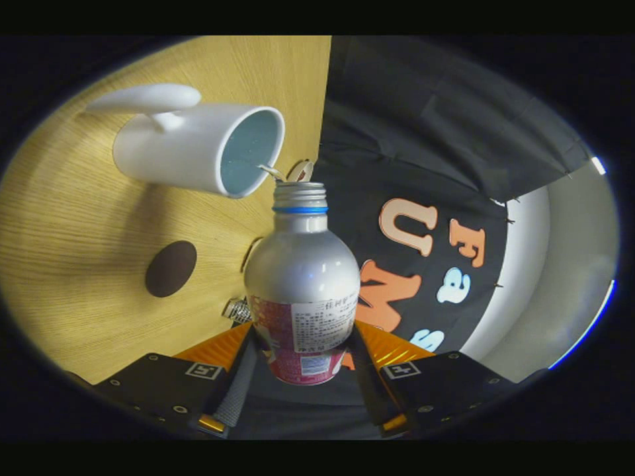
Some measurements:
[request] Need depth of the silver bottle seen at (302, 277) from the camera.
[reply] 9.2 cm
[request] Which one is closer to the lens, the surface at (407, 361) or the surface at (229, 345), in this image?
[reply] the surface at (407, 361)
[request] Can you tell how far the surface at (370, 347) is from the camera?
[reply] 9.7 cm
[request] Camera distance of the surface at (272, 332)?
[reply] 10.1 cm
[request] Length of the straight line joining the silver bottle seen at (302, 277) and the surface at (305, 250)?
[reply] 1.4 cm
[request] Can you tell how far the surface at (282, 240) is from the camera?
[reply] 9.9 cm
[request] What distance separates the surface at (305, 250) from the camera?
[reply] 9.6 cm
